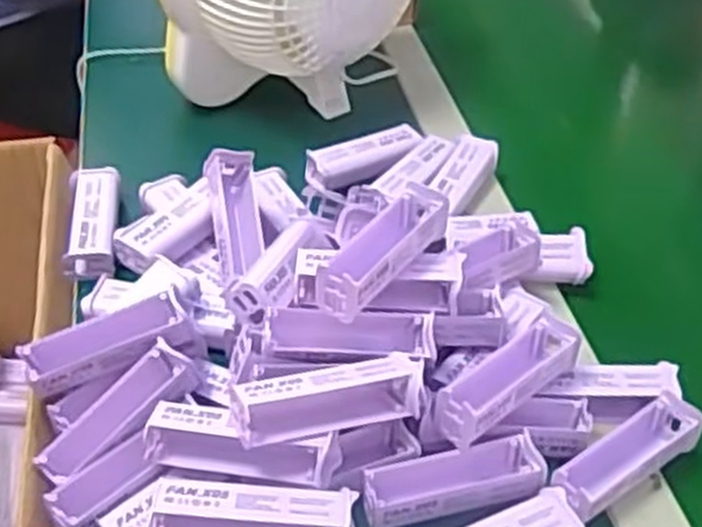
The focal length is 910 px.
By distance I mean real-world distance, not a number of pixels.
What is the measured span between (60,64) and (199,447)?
3.162ft

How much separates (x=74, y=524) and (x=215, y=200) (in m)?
0.237

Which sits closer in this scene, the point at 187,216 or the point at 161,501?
the point at 161,501

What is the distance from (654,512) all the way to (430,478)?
129 millimetres

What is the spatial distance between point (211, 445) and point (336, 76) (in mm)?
426

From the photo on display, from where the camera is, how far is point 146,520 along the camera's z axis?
0.478 meters

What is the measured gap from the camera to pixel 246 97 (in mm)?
838

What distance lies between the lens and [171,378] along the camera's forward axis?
52.8 centimetres

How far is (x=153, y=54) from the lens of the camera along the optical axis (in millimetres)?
898

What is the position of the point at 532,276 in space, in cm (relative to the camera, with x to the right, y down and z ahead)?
(12.6, 0.9, 63.4)

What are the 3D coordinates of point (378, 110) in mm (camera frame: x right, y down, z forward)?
(25, -142, 846)

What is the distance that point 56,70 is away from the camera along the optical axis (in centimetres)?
131.5

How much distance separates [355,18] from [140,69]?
25.0cm

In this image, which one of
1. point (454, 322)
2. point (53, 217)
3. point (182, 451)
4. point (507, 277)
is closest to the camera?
point (182, 451)

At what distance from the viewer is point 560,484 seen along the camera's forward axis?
1.625ft

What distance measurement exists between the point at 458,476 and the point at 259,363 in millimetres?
128

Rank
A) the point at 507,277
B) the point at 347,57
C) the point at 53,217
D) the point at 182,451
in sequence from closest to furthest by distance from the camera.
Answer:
the point at 182,451, the point at 507,277, the point at 53,217, the point at 347,57

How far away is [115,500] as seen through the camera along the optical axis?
48.4cm

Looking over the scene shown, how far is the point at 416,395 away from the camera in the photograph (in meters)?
0.499

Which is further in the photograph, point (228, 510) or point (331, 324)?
point (331, 324)

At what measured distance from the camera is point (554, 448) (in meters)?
0.521

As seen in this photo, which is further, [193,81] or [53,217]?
[193,81]

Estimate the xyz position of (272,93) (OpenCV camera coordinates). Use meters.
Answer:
(-0.073, -0.158, 0.844)
